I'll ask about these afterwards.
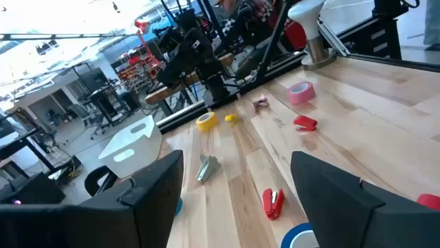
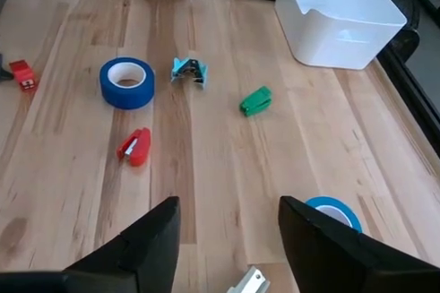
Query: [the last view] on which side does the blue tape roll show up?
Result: Left.
